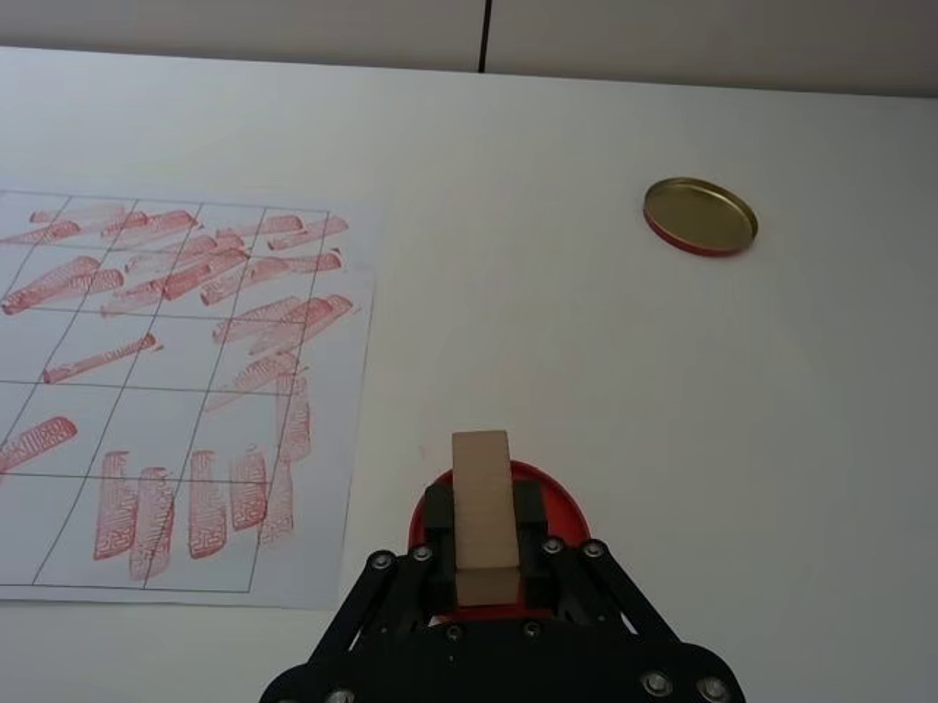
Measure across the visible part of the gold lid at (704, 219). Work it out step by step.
Actual size ≈ 6.6 cm
Edges: (644, 195), (753, 239)
Apparent size = sqrt((753 - 644)^2 + (239 - 195)^2) = 118 px
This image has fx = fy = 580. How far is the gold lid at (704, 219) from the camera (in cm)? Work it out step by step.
Distance = focal length * actual size / apparent size = 580 * 6.6 / 118 = 32.4 cm
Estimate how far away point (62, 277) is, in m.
0.260
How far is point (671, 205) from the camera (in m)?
0.336
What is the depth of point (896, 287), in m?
0.319
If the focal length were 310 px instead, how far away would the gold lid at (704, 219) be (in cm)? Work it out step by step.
Distance = focal length * actual size / apparent size = 310 * 6.6 / 118 = 17.3 cm
